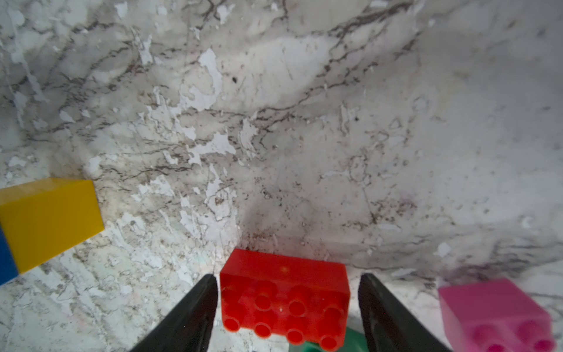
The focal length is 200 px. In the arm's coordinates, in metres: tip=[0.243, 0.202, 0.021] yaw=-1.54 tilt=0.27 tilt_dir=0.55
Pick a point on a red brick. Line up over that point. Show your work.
Red brick: pixel (285, 301)
Where the gripper would land: (283, 287)
Error right in the image ≈ 0.001 m
Error up in the image ≈ -0.006 m
Image right, in the arm's axes = (cos(yaw), sin(yaw)) = (cos(-1.54), sin(-1.54)) = (0.031, -1.000)
Image up, in the arm's axes = (-sin(yaw), cos(yaw)) = (1.000, 0.031)
Move = error right × image right + error up × image up = 0.001 × (0.031, -1.000) + (-0.006) × (1.000, 0.031) = (-0.006, -0.001) m
New position = tip + move = (0.243, 0.202) + (-0.006, -0.001) = (0.237, 0.201) m
Length of the move = √((-0.006)² + (-0.001)²) = 0.006 m
Lined up before the move (within 0.02 m)? 0.006 < 0.02, so yes
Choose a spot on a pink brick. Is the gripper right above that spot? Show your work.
Pink brick: pixel (496, 314)
Where the gripper would land: (283, 287)
Error right in the image ≈ 0.091 m
Error up in the image ≈ -0.002 m
Image right, in the arm's axes = (cos(yaw), sin(yaw)) = (cos(-1.54), sin(-1.54)) = (0.031, -1.000)
Image up, in the arm's axes = (-sin(yaw), cos(yaw)) = (1.000, 0.031)
Move = error right × image right + error up × image up = 0.091 × (0.031, -1.000) + (-0.002) × (1.000, 0.031) = (0.001, -0.091) m
New position = tip + move = (0.243, 0.202) + (0.001, -0.091) = (0.244, 0.111) m
Length of the move = √(0.001² + (-0.091)²) = 0.091 m
Lined up (within 0.02 m)? 0.091 ≥ 0.02, so no
